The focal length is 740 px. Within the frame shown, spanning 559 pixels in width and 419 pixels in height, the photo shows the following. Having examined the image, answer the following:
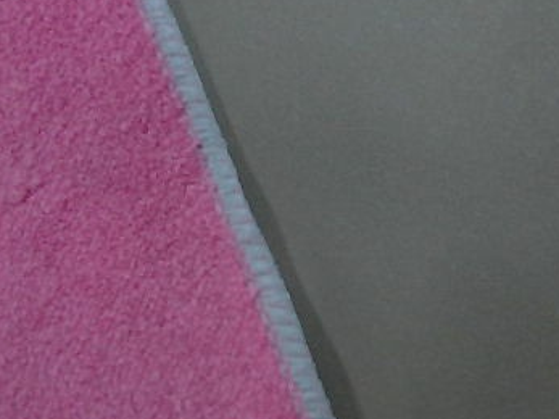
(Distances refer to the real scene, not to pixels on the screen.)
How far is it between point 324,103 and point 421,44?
0.085 feet

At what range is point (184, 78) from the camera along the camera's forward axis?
18.5 centimetres

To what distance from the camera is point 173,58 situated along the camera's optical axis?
0.187 meters

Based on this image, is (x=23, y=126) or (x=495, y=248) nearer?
(x=495, y=248)

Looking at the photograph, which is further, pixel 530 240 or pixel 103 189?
pixel 103 189

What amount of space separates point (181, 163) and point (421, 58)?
0.062 metres

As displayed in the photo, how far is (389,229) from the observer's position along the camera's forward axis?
6.51 inches

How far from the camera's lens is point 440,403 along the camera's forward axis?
0.157 m

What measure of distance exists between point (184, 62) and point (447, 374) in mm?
98

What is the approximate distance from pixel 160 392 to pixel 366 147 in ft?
0.245

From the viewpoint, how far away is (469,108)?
6.45 inches

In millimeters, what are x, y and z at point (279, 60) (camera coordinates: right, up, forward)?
(0, 36, 179)

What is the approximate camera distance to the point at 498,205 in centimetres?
15.9

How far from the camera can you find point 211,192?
0.585 feet

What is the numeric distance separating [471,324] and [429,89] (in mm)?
53

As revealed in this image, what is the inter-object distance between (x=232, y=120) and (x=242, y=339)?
5.2 cm

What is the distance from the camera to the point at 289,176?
0.174 m

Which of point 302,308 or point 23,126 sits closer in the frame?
point 302,308

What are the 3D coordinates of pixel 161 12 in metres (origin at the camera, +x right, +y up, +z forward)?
(-0.029, 0.049, 0.190)

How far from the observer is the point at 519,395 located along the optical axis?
0.152m

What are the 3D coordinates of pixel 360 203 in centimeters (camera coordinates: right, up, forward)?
(1.8, 0.1, 16.8)
